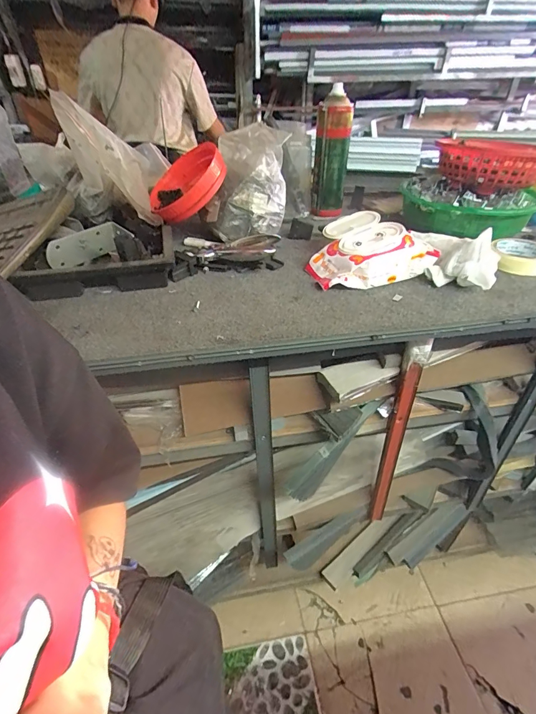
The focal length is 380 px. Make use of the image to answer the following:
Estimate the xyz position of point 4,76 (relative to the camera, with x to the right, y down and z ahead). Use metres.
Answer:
(-1.190, -1.269, 1.707)

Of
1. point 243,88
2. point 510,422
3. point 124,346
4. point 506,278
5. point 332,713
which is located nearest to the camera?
point 124,346

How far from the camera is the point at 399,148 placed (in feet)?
3.036

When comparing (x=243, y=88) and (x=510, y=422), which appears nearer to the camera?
(x=510, y=422)

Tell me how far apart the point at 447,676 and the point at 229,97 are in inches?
93.52

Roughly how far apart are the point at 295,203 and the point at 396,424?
463 millimetres

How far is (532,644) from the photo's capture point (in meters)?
1.031

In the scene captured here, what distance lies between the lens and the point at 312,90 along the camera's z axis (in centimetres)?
151.8

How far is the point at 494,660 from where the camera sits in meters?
1.001

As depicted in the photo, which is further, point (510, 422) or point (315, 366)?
point (510, 422)

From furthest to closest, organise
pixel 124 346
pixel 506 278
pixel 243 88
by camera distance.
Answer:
pixel 243 88 → pixel 506 278 → pixel 124 346

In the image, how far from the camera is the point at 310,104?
5.447ft

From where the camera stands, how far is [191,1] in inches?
56.30

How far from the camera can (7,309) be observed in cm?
21.2

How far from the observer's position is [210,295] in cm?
52.2

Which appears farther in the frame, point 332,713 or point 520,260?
point 332,713

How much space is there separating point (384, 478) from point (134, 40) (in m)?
1.424

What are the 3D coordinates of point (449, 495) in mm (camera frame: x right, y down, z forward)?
(426, 324, 886)

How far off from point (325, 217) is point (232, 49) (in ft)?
4.816

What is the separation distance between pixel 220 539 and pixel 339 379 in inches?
18.41

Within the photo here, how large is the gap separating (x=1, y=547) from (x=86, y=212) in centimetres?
53.5

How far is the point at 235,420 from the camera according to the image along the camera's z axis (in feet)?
1.987

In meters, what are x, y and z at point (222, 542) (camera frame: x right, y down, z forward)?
(-0.097, 0.392, 0.799)
